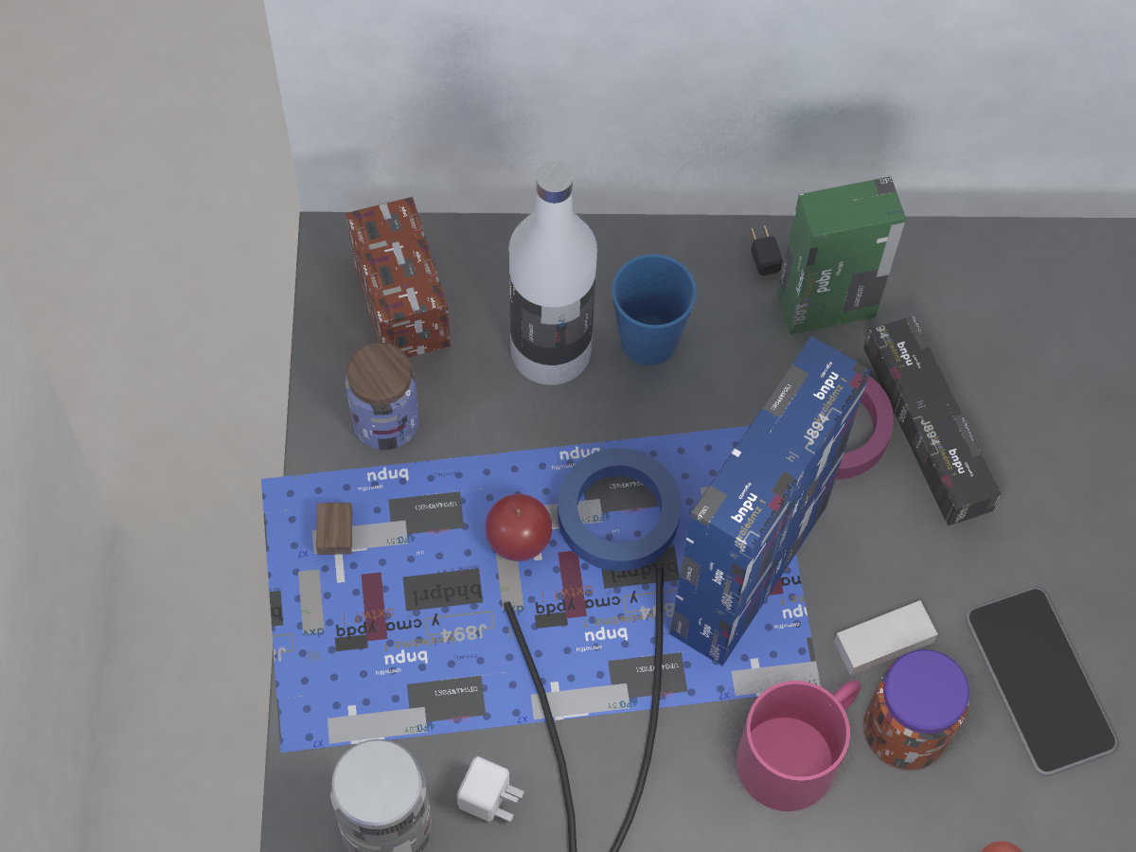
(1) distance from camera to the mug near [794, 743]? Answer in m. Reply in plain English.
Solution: Relative to the camera, the mug near [794, 743] sits at a depth of 1.82 m.
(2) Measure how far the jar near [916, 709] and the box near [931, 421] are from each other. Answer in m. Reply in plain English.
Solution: The 3D distance between the jar near [916, 709] and the box near [931, 421] comes to 0.31 m.
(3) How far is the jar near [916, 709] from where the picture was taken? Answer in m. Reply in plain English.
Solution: The depth of the jar near [916, 709] is 1.73 m.
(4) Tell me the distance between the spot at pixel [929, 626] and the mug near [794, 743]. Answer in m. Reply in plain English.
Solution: The distance from the spot at pixel [929, 626] to the mug near [794, 743] is 0.16 m.
